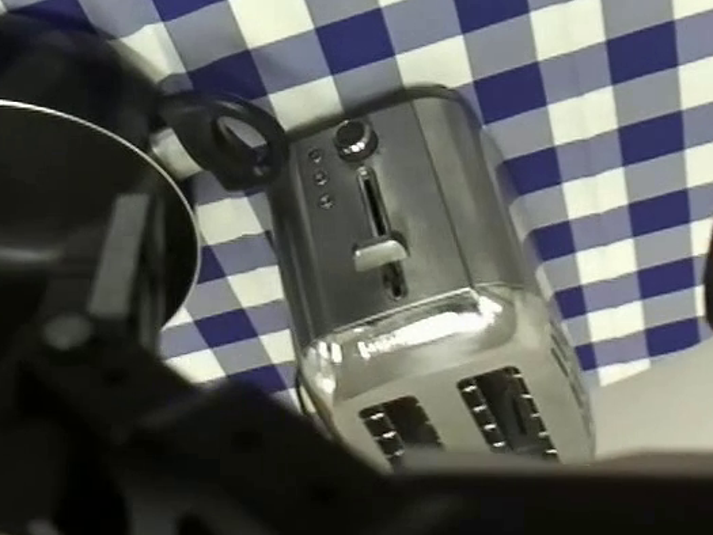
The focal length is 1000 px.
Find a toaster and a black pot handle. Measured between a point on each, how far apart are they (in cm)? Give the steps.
Toaster: at (437, 365), depth ≈ 53.3 cm
Black pot handle: at (245, 166), depth ≈ 55.4 cm
Difference across the image ≈ 14.8 cm
Depth difference = 55.4 - 53.3 = 2.1 cm
Distance = √(difference across the image² + depth difference²) = √(14.8² + 2.1²) = 14.9 cm
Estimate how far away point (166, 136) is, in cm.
57.0
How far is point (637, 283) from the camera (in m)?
0.787
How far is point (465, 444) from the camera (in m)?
0.574
